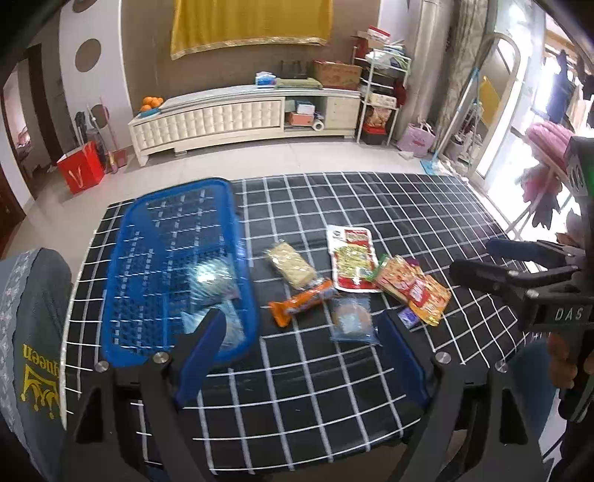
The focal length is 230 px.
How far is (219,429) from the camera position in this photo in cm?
20.8

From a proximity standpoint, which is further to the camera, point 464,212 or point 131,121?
point 131,121

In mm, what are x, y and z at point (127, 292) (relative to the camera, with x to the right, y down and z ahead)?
(-222, 56, 226)

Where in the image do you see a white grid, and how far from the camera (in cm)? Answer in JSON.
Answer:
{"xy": [334, 389], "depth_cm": 25.7}

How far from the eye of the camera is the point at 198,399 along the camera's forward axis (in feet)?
0.758

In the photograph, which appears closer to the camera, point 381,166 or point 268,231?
point 268,231

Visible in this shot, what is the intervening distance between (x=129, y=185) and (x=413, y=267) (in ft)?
5.560

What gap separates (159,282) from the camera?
32.6cm

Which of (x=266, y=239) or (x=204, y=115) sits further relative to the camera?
(x=204, y=115)

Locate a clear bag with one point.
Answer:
[351,321]

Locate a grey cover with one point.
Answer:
(33, 334)

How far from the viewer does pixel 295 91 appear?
127.8 centimetres

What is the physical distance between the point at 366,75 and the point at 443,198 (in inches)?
53.21

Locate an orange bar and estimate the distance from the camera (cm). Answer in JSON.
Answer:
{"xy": [301, 302], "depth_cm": 31.0}

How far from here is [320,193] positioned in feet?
1.664

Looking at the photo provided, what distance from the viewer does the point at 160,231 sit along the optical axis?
367 mm

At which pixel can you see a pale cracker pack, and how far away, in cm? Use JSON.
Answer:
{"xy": [291, 267], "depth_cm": 35.8}

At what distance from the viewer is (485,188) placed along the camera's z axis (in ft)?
4.707

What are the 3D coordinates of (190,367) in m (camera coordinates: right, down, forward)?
(-0.040, 0.043, 0.068)

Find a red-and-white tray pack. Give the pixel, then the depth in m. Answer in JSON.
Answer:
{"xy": [353, 260], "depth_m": 0.386}

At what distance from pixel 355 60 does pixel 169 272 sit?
1993 millimetres

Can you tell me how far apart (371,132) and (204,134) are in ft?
4.148

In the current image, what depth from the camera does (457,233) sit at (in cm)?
46.6
